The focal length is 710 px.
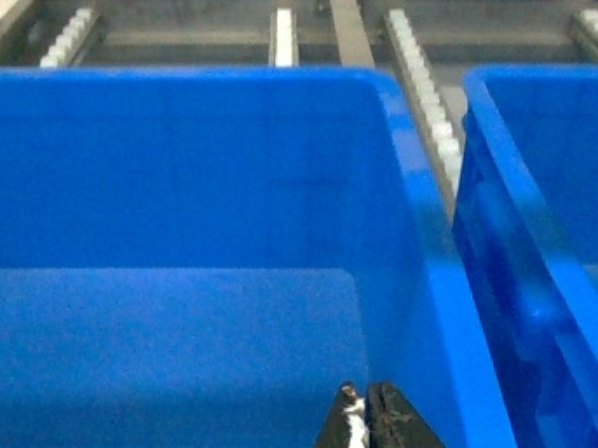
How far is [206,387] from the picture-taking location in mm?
436

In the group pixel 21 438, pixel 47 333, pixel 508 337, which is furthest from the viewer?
pixel 47 333

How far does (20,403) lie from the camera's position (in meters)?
0.426

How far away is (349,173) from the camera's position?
0.469m

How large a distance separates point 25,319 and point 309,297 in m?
0.196

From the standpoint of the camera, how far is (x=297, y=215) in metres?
0.491

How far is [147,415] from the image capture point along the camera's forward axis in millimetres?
419

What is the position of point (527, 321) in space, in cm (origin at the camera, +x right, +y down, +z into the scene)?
(9.4, 4.1, 28.9)

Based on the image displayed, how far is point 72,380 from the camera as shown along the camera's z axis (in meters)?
0.440

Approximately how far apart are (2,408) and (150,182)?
17.0 centimetres

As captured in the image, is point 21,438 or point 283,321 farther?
point 283,321

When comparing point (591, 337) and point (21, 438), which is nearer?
point (591, 337)

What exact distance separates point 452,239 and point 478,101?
5.51 inches

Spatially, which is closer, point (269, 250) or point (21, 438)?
point (21, 438)

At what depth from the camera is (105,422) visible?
41.6 centimetres

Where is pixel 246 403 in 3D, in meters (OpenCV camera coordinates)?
(-0.032, 0.111, 0.426)

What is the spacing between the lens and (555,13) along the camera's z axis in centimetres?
106.3

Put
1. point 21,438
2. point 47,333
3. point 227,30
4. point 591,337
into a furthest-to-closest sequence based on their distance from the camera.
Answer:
point 227,30 > point 47,333 > point 21,438 > point 591,337

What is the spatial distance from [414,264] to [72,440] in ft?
0.757

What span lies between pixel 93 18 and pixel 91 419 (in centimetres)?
74.9

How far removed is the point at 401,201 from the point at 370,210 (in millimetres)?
98

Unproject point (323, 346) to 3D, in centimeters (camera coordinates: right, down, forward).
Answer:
(1.6, 8.1, 46.1)

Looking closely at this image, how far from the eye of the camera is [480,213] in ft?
1.204
